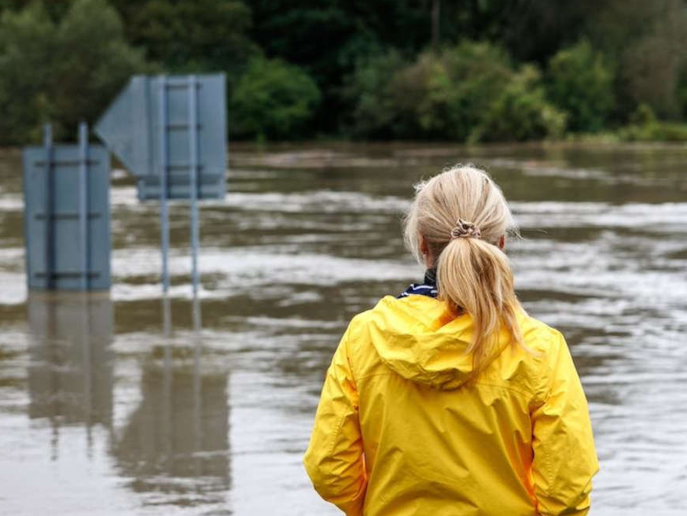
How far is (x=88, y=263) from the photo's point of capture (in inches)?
547

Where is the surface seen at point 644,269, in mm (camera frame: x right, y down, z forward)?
(2937, 111, 15634)

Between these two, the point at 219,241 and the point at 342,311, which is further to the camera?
the point at 219,241

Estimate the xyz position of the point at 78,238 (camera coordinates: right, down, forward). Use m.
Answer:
(-2.28, -0.17, 13.84)

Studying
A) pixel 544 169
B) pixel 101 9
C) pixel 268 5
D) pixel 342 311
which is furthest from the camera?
pixel 268 5

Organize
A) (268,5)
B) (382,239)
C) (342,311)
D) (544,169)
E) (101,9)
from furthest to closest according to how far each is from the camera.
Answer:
(268,5), (101,9), (544,169), (382,239), (342,311)

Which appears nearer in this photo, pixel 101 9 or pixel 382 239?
pixel 382 239

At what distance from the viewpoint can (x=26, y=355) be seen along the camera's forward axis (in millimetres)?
10850

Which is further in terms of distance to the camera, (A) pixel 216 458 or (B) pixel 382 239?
(B) pixel 382 239

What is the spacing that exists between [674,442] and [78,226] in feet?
23.3

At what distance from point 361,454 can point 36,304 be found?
33.4 ft

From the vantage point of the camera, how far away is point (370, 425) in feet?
11.2

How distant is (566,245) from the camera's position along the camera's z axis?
1813cm

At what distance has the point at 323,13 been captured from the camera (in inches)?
2649

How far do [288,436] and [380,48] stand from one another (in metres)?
59.2

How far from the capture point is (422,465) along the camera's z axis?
11.1 feet

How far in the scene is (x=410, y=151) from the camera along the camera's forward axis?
49926 millimetres

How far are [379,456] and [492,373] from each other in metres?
0.31

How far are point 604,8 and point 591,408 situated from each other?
54.5 metres

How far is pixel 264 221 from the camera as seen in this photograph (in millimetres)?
21924

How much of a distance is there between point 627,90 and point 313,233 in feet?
144

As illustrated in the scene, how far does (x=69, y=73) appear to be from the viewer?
57.3 metres

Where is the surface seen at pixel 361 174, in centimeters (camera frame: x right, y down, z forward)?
(41, -184, 3531)
